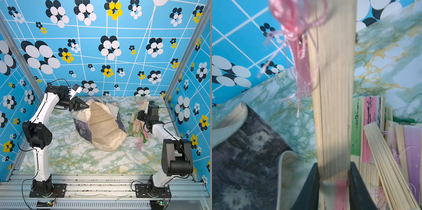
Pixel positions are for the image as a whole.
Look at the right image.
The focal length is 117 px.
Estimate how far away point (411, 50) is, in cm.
25.4
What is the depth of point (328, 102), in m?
0.067
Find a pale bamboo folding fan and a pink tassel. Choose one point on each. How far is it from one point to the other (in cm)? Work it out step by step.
Pale bamboo folding fan: pixel (333, 91), depth ≈ 6.5 cm
Pink tassel: pixel (298, 46), depth ≈ 5.7 cm
Difference across the image ≈ 2.6 cm
Depth difference = 6.5 − 5.7 = 0.8 cm
Total distance = √(difference across the image² + depth difference²) = √(2.6² + 0.8²) = 2.7 cm
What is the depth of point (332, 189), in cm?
8.3
